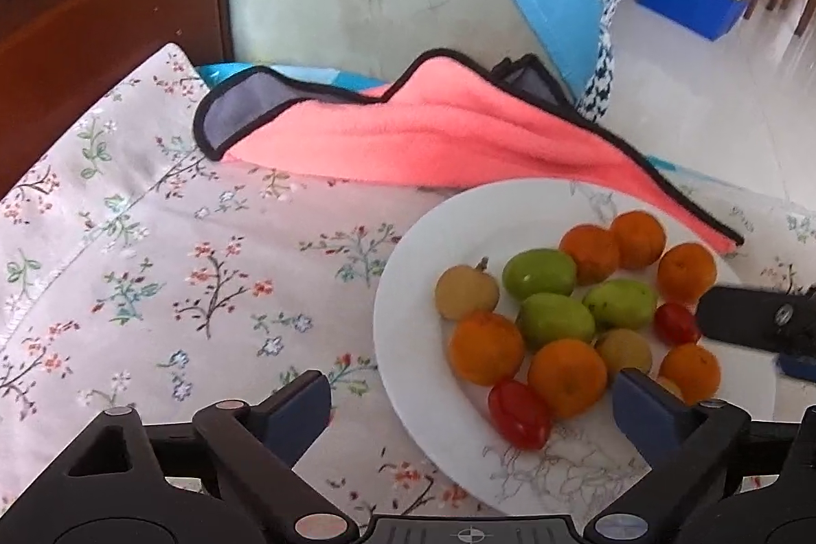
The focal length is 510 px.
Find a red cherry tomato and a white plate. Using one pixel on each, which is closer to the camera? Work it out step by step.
Red cherry tomato: pixel (519, 414), depth ≈ 19.4 cm
White plate: pixel (417, 253), depth ≈ 25.4 cm
Comparison: 19.4 < 25.4
Closer to the camera: red cherry tomato
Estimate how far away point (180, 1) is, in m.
0.32
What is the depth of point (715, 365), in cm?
21.5
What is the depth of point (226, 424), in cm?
8.6
